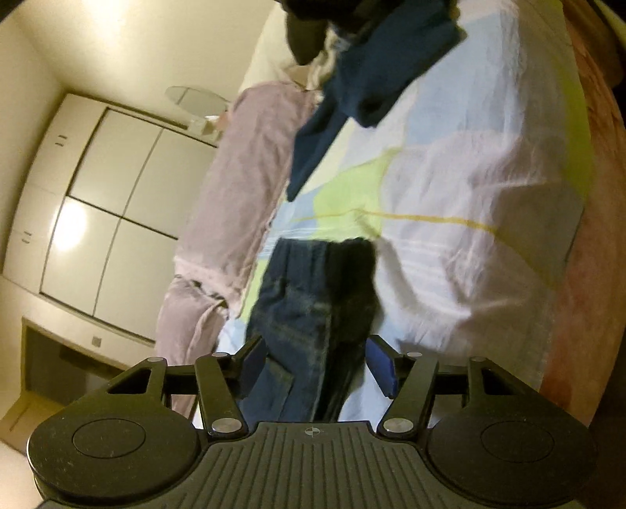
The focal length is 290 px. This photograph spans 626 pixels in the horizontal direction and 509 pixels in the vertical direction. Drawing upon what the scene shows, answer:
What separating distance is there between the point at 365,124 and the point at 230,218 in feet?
1.804

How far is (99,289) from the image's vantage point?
192.1 centimetres

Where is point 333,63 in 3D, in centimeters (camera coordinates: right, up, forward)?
(3.4, 35.7, 41.1)

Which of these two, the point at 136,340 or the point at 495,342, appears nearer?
the point at 495,342

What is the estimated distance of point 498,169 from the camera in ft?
0.412

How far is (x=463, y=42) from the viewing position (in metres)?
0.171

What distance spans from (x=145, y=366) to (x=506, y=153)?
185 mm

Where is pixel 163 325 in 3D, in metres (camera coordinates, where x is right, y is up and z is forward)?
(-0.526, -0.185, 0.919)

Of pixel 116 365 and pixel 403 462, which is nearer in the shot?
pixel 403 462

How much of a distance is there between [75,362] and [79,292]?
152.8 centimetres

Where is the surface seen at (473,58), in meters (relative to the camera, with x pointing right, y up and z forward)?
(0.123, 0.166, 0.157)

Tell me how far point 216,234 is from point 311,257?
63.6cm

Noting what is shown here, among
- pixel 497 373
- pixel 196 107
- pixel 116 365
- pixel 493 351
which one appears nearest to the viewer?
pixel 497 373

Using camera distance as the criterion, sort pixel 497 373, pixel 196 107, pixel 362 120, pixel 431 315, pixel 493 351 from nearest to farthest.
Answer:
pixel 497 373, pixel 493 351, pixel 431 315, pixel 362 120, pixel 196 107

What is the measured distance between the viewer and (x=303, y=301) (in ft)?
0.774

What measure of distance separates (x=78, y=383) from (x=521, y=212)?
13.680 feet

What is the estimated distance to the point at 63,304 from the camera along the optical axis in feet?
5.950

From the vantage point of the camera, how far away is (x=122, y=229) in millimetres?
1945

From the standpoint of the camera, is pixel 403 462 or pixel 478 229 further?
pixel 478 229

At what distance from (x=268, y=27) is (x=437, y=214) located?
3.014 feet

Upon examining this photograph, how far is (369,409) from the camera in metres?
0.161

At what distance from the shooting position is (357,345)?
0.620 ft

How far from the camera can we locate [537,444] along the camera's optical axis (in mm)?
41
